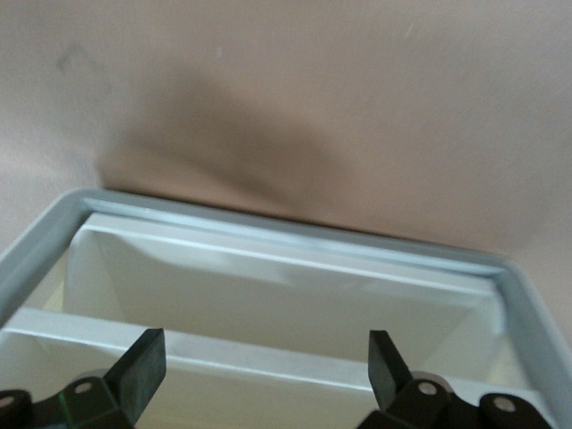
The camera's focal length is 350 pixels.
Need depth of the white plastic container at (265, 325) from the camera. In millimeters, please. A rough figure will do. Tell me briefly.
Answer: I'd estimate 266 millimetres.
